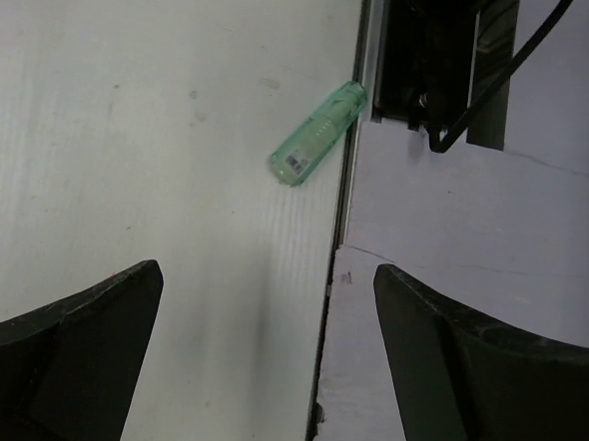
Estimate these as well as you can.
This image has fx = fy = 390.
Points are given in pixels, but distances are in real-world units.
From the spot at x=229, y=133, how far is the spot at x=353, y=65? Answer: about 0.103 m
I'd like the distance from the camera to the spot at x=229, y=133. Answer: about 0.259 m
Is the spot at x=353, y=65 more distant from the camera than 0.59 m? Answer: no
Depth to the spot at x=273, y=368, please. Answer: about 0.260 m
